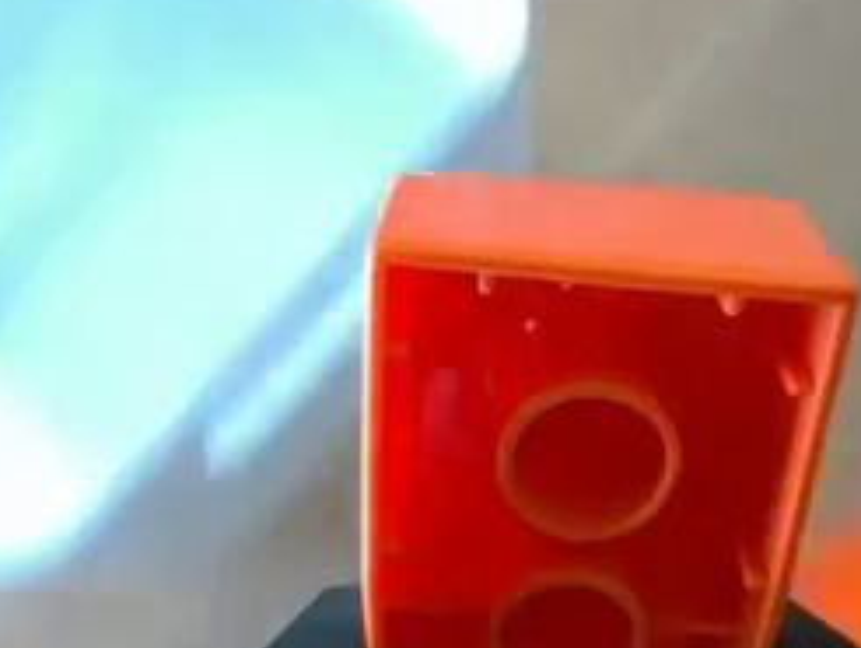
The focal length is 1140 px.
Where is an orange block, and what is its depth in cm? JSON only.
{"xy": [610, 316], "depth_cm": 7.5}
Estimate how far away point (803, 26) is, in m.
0.25
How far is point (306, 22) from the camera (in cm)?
27.7
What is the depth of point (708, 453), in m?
0.08
